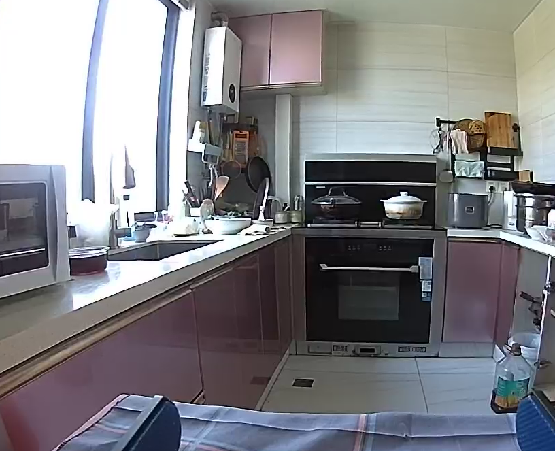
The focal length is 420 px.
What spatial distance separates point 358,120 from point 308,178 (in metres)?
0.554

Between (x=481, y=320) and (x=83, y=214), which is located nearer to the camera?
(x=83, y=214)

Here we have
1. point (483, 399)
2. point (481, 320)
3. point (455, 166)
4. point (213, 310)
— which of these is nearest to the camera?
point (213, 310)

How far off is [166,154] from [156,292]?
1.654 meters

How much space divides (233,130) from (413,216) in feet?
4.444

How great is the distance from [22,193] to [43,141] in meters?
0.849

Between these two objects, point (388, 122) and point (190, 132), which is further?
point (388, 122)

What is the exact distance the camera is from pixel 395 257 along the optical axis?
236.2 centimetres

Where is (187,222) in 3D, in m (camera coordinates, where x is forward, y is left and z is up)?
(2.199, 0.480, 0.025)

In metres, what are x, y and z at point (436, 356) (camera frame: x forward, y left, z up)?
(2.344, -0.969, -0.799)

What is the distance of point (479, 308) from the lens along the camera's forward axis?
2258 millimetres

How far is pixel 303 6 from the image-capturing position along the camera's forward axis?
2605mm

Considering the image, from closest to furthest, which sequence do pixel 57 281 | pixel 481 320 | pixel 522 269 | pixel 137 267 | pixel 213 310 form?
pixel 57 281 < pixel 137 267 < pixel 213 310 < pixel 522 269 < pixel 481 320

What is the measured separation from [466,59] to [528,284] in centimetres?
176.2

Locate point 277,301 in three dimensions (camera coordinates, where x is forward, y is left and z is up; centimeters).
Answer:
(219.5, 0.1, -40.0)

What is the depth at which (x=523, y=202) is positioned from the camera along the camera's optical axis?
77.93 inches

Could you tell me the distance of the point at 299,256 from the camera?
8.181ft

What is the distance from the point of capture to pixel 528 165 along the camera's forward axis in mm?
2478

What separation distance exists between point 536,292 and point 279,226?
1.501 m

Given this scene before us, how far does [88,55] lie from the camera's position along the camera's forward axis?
1633 mm

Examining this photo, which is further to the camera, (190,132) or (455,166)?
(455,166)

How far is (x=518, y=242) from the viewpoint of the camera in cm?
183.6

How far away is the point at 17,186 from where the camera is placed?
27.28 inches
